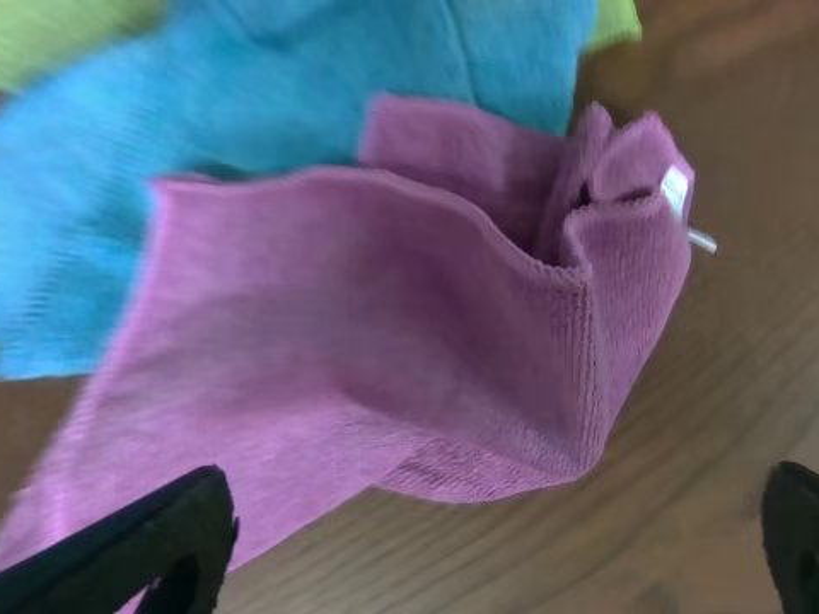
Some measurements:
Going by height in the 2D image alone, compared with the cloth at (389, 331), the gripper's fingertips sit lower.
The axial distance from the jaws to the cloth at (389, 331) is 9 cm.
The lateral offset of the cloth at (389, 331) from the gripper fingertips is 3 cm to the left.
